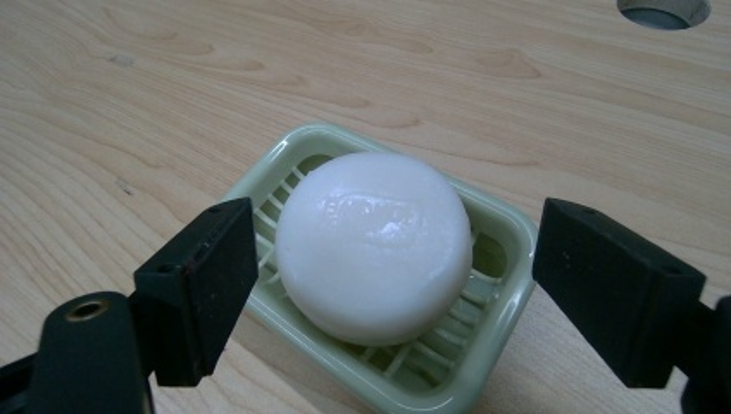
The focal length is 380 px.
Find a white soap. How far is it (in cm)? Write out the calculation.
Location: (374, 247)
Endpoints: (276, 248), (469, 248)
Span in pixels = 469 - 276 = 193 px
True span ≈ 6.2 cm
Distance = focal length · true span / span in pixels = 380 · 6.2 / 193 = 12.2 cm
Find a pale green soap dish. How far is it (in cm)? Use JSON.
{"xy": [424, 375], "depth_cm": 12.5}
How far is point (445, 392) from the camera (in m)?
0.112
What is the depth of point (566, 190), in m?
0.176
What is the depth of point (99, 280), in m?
0.184
